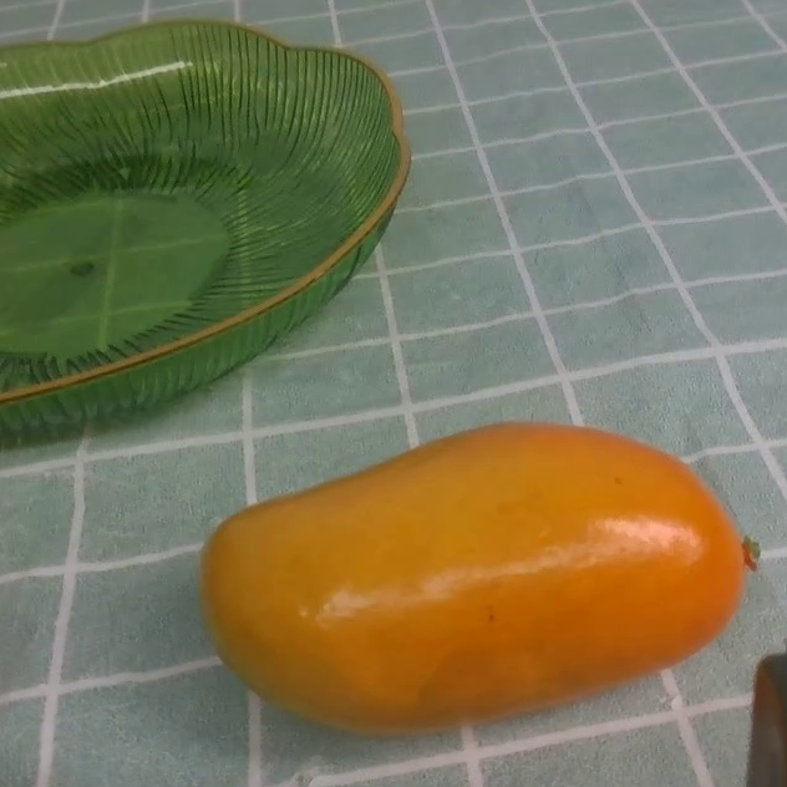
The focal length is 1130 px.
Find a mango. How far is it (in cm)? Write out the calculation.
Location: (447, 592)
Edge pixels: (221, 655), (720, 505)
Span in pixels = √((720 − 221)² + (655 − 505)²) = 521 px
True span ≈ 11.2 cm
Distance from the camera = focal length × true span / span in pixels = 1130 × 11.2 / 521 = 24.3 cm
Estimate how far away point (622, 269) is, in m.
0.384
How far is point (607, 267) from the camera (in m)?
0.385
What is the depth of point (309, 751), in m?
0.253
